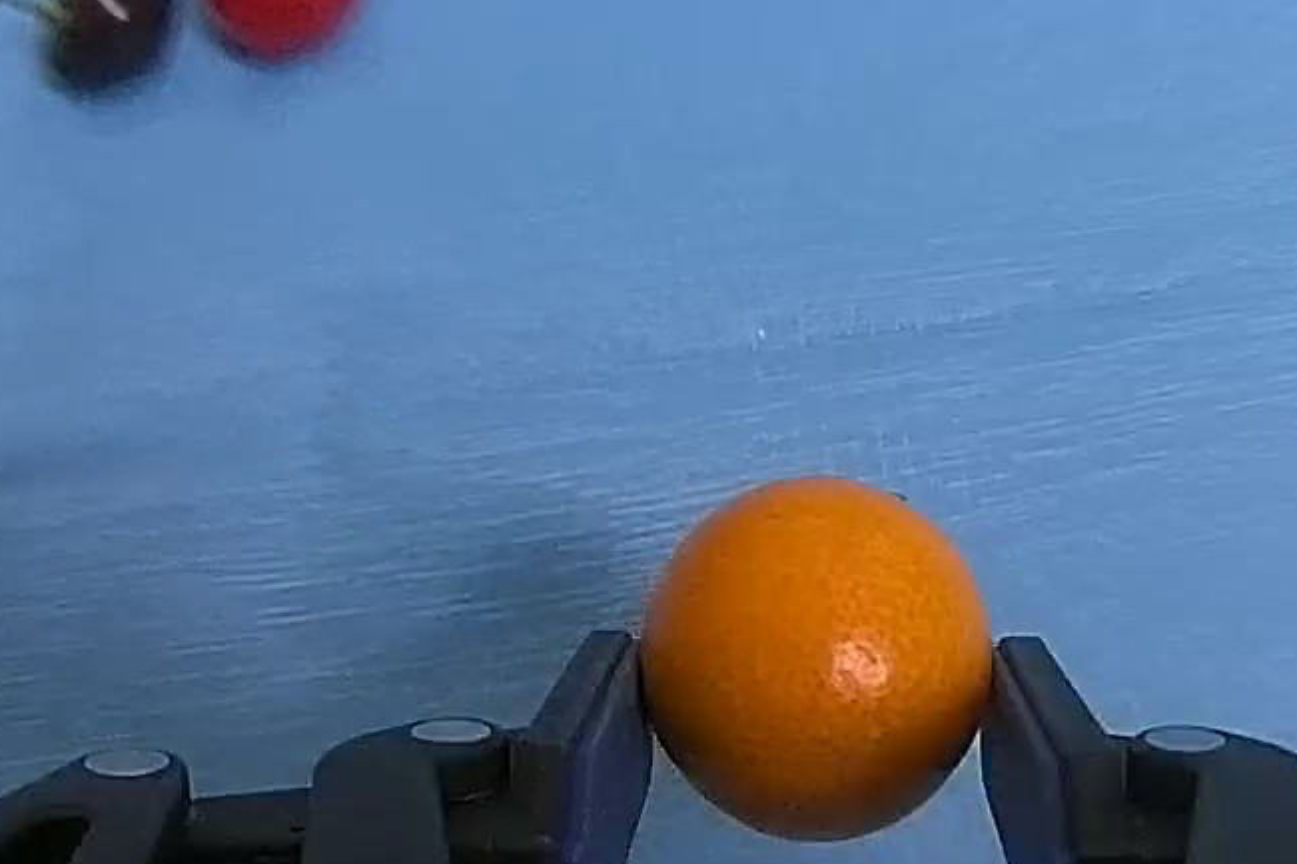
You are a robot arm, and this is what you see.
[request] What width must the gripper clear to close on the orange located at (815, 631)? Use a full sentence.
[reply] A grasp on the orange located at (815, 631) requires a jaw opening of about 1.3 inches.
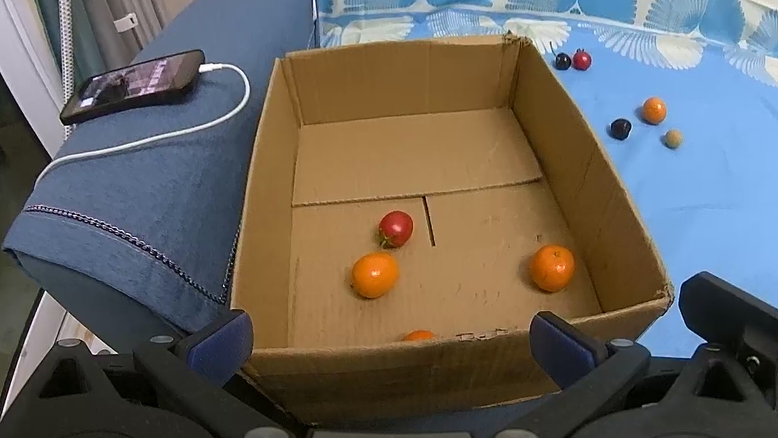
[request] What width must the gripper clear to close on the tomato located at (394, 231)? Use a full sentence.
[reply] A grasp on the tomato located at (394, 231) requires a jaw opening of about 1.3 inches.
